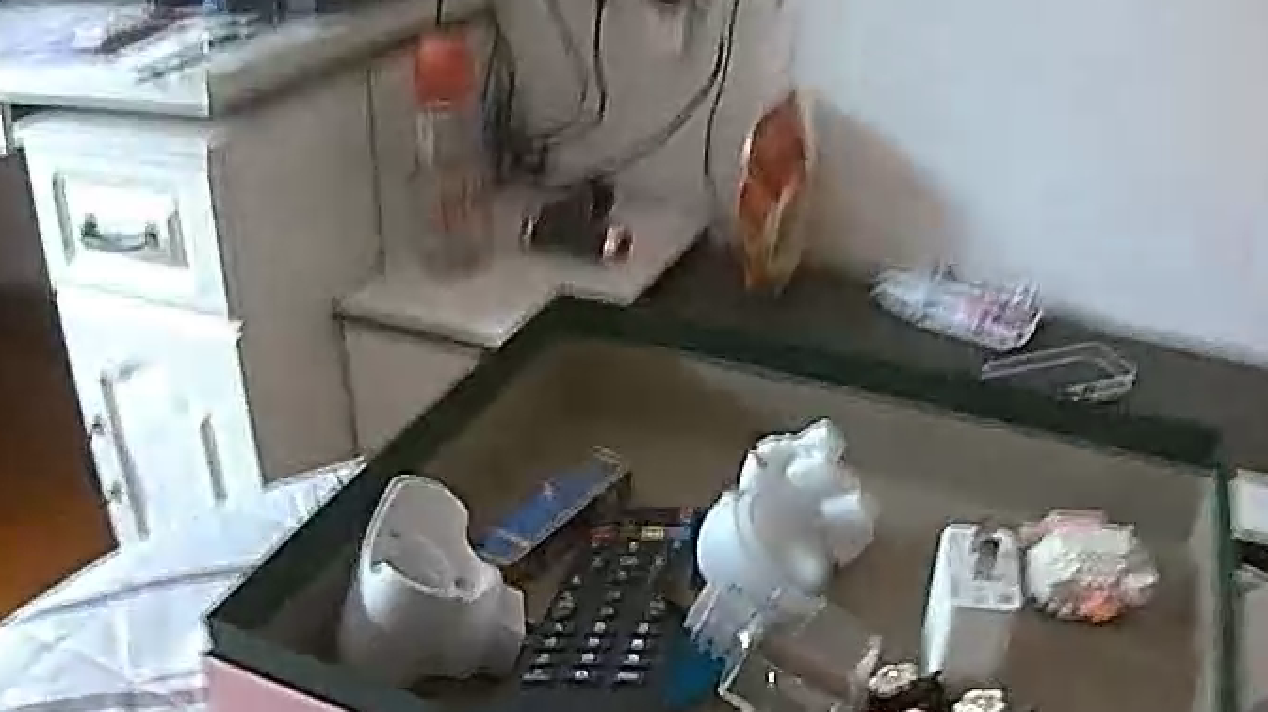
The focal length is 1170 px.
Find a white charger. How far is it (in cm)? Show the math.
Pixel: (967, 596)
Endpoints: (962, 688), (989, 524)
Size in pixels = √((989 - 962)² + (688 - 524)²) = 166 px
Actual size ≈ 5.1 cm
Depth = focal length × actual size / size in pixels = 1170 × 5.1 / 166 = 35.9 cm
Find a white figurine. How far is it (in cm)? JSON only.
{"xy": [796, 522], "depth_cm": 38.2}
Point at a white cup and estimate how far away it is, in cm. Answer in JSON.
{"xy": [421, 588], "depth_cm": 32.2}
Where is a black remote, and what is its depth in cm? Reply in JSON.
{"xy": [605, 620], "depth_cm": 34.9}
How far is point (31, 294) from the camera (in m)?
1.99
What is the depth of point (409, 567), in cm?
34.1
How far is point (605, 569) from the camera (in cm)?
38.0
